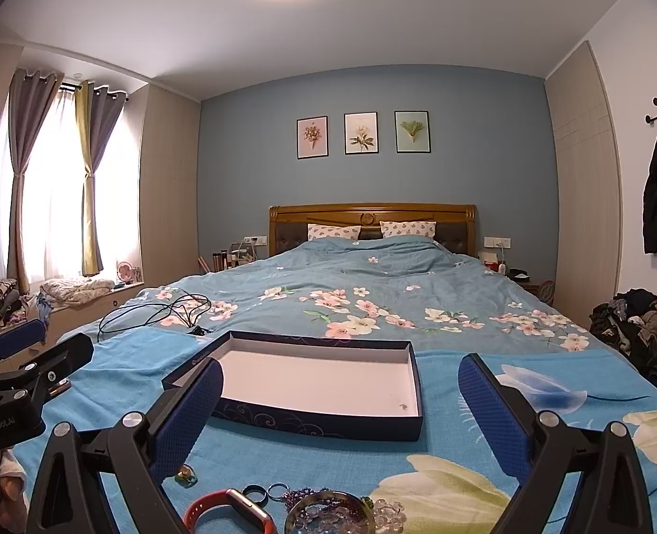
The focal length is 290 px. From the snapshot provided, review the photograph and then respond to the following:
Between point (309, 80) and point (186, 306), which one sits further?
point (309, 80)

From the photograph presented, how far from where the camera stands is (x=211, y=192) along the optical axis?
285.0 cm

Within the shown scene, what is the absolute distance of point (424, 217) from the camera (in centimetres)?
224.7

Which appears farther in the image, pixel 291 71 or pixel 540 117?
pixel 291 71

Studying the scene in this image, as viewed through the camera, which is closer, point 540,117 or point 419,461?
point 419,461

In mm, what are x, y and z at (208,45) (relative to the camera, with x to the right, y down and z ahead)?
(-978, -1783, 1668)

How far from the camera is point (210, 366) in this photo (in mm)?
93

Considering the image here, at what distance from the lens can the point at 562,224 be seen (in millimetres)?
1911

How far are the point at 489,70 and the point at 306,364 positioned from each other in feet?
9.623

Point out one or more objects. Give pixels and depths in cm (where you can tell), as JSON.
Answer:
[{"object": "white floor", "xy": [313, 381], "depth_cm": 36.3}, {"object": "amber ring", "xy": [187, 476]}, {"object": "metal bangle", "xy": [329, 528]}, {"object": "orange watch band", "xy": [230, 524]}]

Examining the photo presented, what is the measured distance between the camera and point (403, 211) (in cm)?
229.7

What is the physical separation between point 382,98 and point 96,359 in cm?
267.9

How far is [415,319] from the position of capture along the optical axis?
874 millimetres

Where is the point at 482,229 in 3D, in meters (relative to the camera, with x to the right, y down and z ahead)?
(1.307, -0.336, 2.215)

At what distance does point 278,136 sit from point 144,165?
131.5 centimetres

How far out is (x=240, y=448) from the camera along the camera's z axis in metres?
0.232

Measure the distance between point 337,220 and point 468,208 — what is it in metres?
1.108

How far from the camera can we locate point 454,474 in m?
0.183
